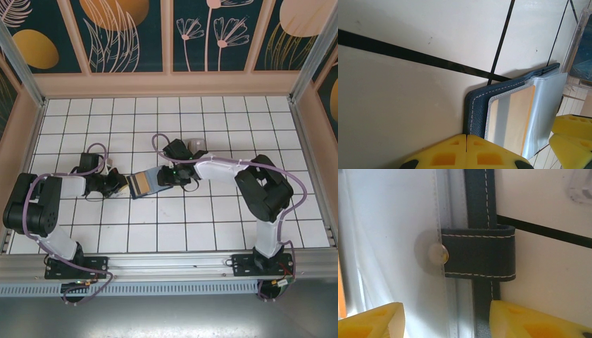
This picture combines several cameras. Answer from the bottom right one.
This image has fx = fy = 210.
> What lateral offset separates the strap at (x=482, y=253) from the gripper's fingertips, in inches?
Close to 0.6 inches to the right.
> quick one: wrist camera frame, up or down for the fingers to point at the card holder at (x=479, y=185)
Up, in its own frame.
> Is the card holder at (x=479, y=185) rightward of where the gripper currently is? Write 1 for yes and 0 for no.
1
> How much do I need to move up or down, in my own frame, to center the gripper on the strap at (x=482, y=253), in inches?
1.1 inches up in the tool frame.
> After a 0.34 inches push forward along its pointing axis, is the end effector still shy of the card holder at (x=479, y=185)? Write 1 for yes and 0 for no.
1
